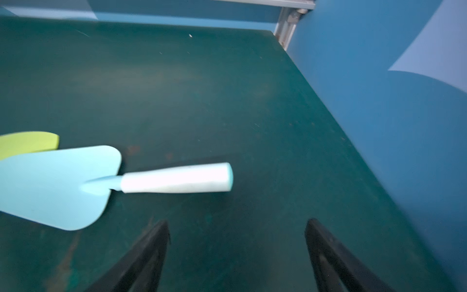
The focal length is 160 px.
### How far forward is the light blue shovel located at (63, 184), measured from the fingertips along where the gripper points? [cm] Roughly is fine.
5

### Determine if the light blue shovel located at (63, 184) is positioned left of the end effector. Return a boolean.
true

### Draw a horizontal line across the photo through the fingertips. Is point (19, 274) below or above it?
below

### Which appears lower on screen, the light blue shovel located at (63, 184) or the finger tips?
the finger tips

